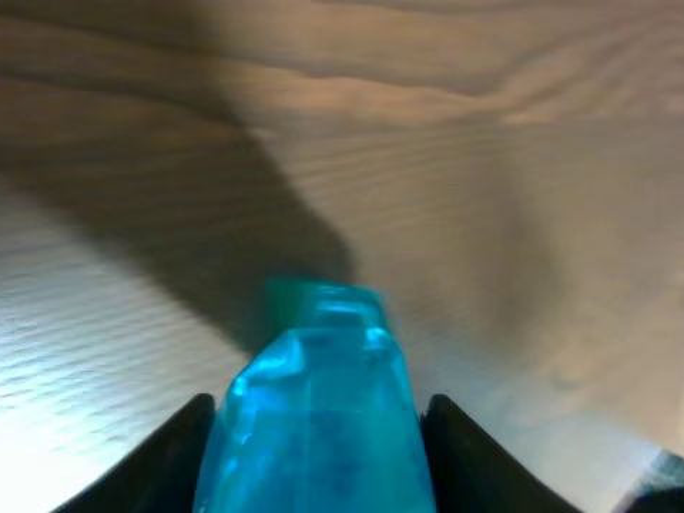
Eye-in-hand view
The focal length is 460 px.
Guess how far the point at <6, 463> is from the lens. About 12.5 cm
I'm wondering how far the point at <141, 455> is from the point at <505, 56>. About 23.9 cm
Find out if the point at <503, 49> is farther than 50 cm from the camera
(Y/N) N
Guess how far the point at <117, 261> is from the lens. About 13.4 cm
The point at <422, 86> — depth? About 20.1 cm
